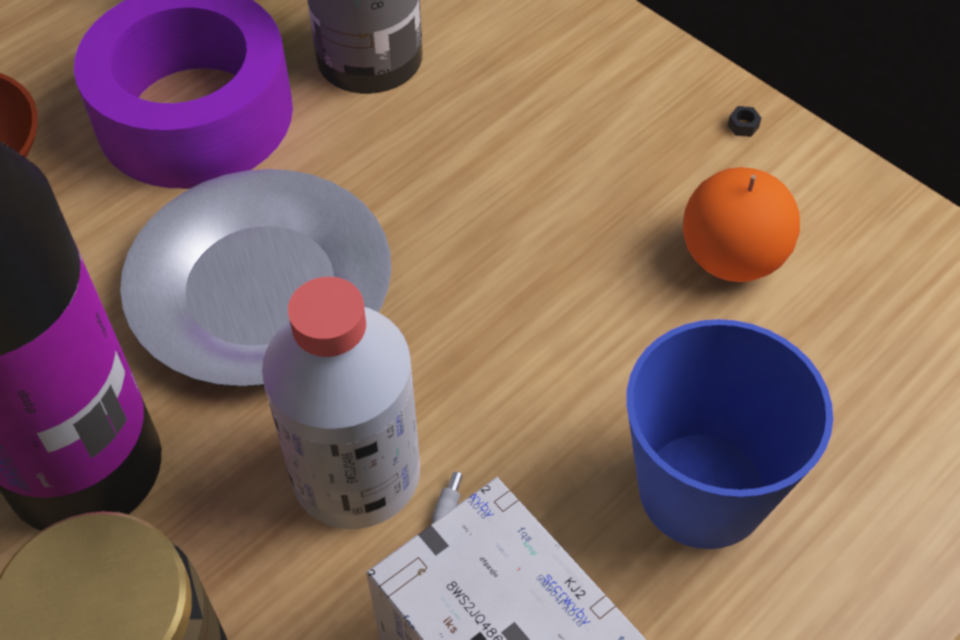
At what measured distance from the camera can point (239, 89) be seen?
69.2 cm

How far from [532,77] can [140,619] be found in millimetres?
420

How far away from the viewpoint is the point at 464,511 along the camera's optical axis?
51.7cm

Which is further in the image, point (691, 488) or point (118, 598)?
point (691, 488)

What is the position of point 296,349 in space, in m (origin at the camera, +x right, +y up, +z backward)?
(-0.074, -0.012, -0.512)

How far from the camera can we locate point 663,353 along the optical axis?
1.852 ft

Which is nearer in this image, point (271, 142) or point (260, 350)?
point (260, 350)

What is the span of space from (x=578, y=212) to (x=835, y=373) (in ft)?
0.538

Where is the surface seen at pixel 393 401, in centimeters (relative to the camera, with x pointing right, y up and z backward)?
(-3.6, -3.4, -52.5)

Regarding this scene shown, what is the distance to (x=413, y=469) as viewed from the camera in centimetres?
59.0

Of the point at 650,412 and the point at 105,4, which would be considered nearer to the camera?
the point at 650,412

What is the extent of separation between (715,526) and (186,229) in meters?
0.323

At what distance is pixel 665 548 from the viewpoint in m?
0.589

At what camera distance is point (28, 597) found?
47.5 centimetres

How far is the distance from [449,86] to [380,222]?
0.362ft

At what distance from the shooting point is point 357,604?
0.575 metres

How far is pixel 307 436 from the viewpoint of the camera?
0.527m
